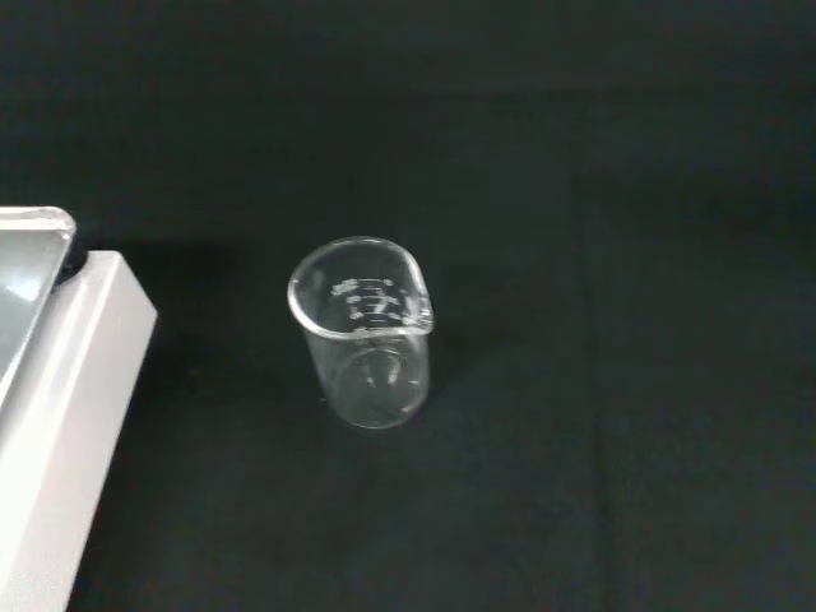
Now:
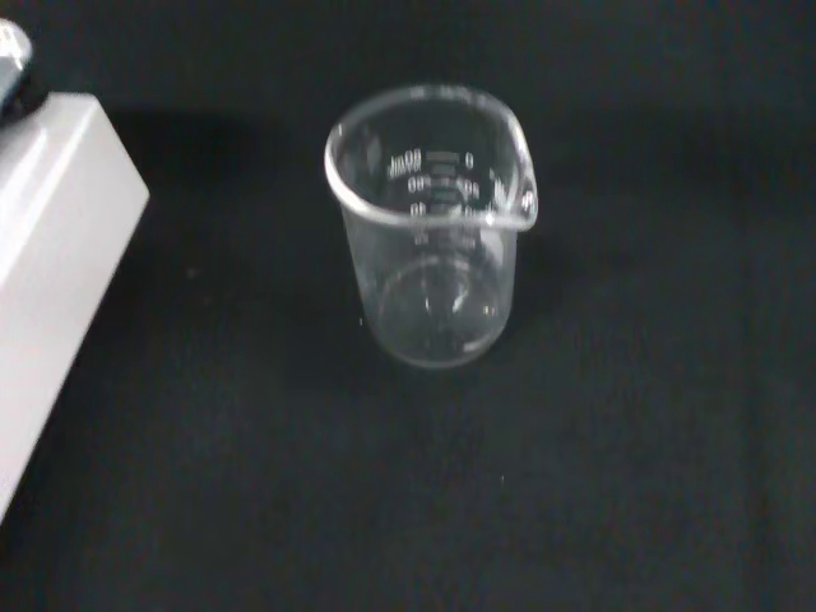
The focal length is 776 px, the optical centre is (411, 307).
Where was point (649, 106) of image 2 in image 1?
[527, 217]
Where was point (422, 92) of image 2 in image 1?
[351, 242]
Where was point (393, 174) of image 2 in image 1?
[335, 294]
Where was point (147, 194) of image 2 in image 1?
[156, 313]
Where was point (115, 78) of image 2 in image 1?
[120, 220]
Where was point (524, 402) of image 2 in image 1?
[443, 447]
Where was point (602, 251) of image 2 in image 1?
[495, 332]
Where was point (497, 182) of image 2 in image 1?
[408, 297]
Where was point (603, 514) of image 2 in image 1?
[499, 522]
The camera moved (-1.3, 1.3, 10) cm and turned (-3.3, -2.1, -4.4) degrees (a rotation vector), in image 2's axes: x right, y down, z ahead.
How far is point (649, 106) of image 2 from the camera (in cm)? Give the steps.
In image 1: (527, 217)
Lens distortion: small
Without the rotation = (527, 217) rotated by (3.3, 2.1, 4.4) degrees = (566, 181)
Disparity in x = 566 - 649 = -83 px
Pixels from centre = 566 - 411 = 155 px
Depth = (focal length * move right - pixels from centre * move ahead) / disparity = (776 * (-1.3) - 155 * 10) / (-83) = (-1008.8 - 1550) / (-83) = -2558.8 / (-83) = 30.8 cm
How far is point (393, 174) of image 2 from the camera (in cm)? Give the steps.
In image 1: (335, 294)
Lens distortion: small
Without the rotation = (335, 294) rotated by (3.3, 2.1, 4.4) degrees = (366, 245)
Disparity in y = 245 - 174 = 71 px
Pixels from centre = 245 - 307 = -62 px
Depth = (focal length * move down - pixels from centre * move ahead) / disparity = (776 * 1.3 - (-62) * 10) / 71 = (1008.8 - (-620)) / 71 = 1628.8 / 71 = 22.9 cm
